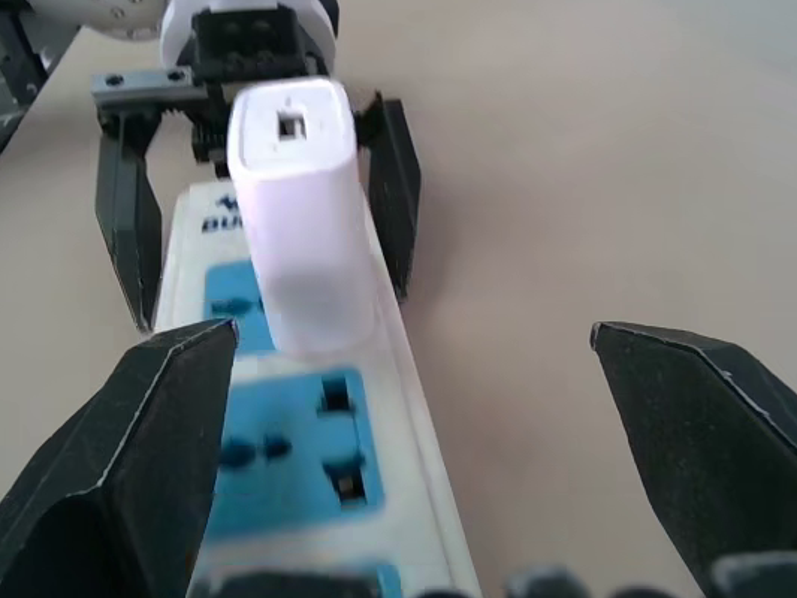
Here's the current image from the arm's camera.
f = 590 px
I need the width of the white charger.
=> about 2.5 cm
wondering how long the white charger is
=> about 6.3 cm
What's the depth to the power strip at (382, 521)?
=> about 11.0 cm
